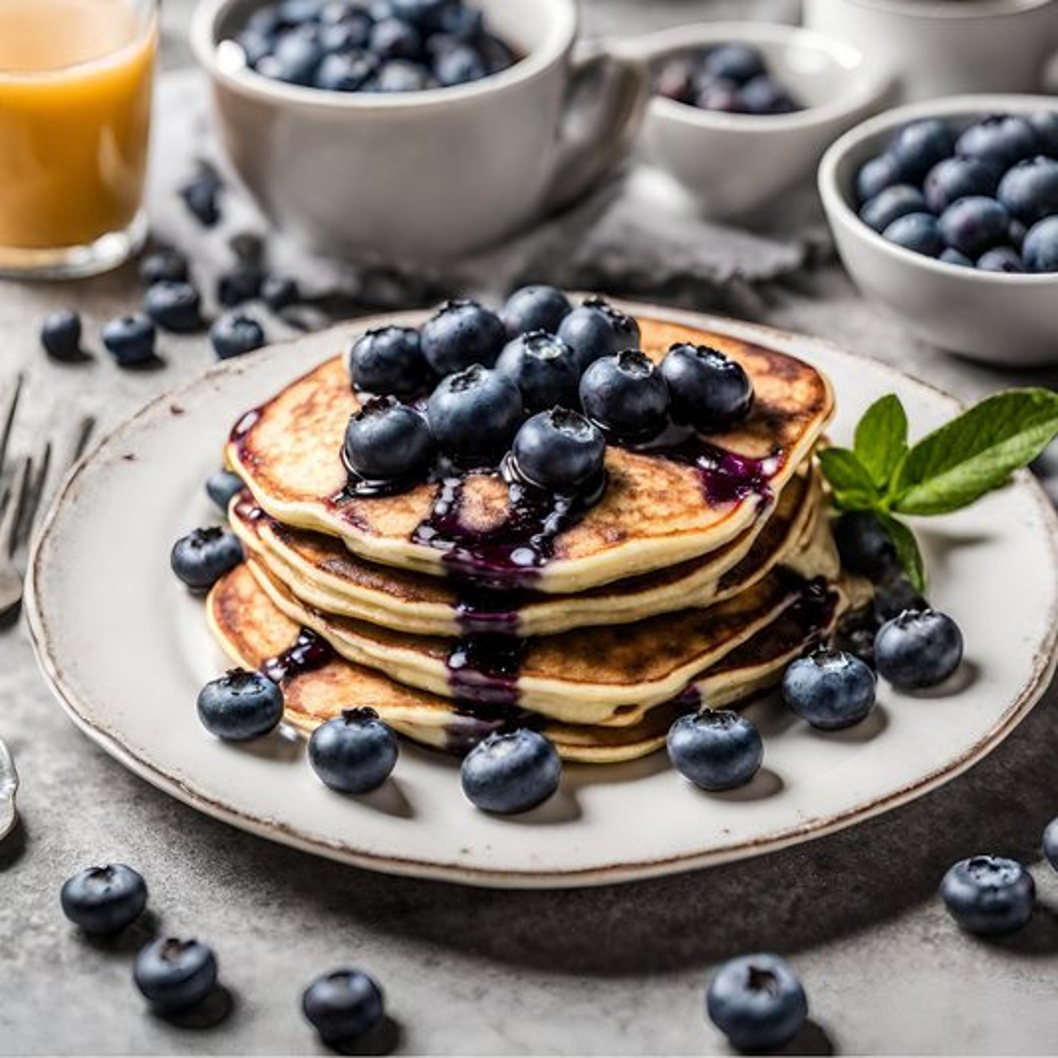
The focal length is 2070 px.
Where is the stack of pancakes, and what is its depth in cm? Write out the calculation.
Pixel: (536, 576)
Opposite edges: (215, 594), (834, 552)
Apparent span = sqrt((834 - 215)**2 + (594 - 552)**2) = 620 px
Real span ~ 11.3 cm
Depth = focal length * real span / apparent span = 2070 * 11.3 / 620 = 37.7 cm
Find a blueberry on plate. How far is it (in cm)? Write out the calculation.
Pixel: (511, 773)
Opposite edges: (463, 789), (558, 757)
Apparent span = sqrt((558 - 463)**2 + (789 - 757)**2) = 100 px
Real span ~ 1.7 cm
Depth = focal length * real span / apparent span = 2070 * 1.7 / 100 = 35.2 cm
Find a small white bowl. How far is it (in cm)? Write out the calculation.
Pixel: (759, 141)
Opposite edges: (652, 153), (886, 68)
Apparent span = sqrt((886 - 652)**2 + (153 - 68)**2) = 249 px
Real span ~ 6.7 cm
Depth = focal length * real span / apparent span = 2070 * 6.7 / 249 = 55.7 cm
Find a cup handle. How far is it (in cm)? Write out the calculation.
Pixel: (598, 126)
Opposite edges: (560, 209), (620, 54)
Apparent span = sqrt((620 - 560)**2 + (209 - 54)**2) = 166 px
Real span ~ 4.4 cm
Depth = focal length * real span / apparent span = 2070 * 4.4 / 166 = 54.9 cm
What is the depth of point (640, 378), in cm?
37.7
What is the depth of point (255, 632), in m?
0.390
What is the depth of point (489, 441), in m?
0.378
